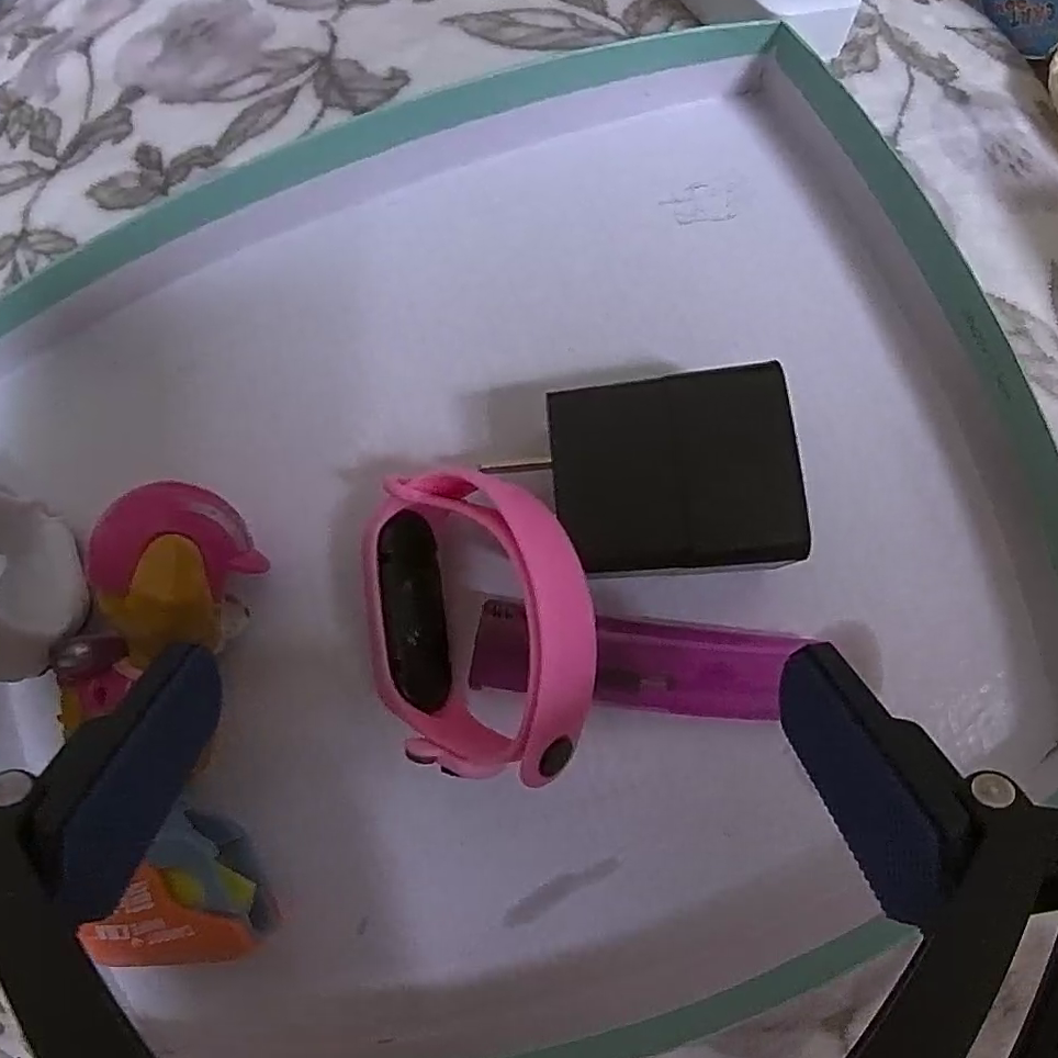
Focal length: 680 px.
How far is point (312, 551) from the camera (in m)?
0.156
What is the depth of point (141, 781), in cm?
7.6
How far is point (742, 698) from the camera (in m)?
0.131
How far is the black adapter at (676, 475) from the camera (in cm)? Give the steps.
Real size ≈ 3.9 cm
Edge pixels: (663, 377), (689, 569)
Size in the image = √((689 − 663)² + (569 − 377)²) = 194 px
Distance from the camera = focal length × real size / size in the image = 680 × 3.9 / 194 = 13.7 cm
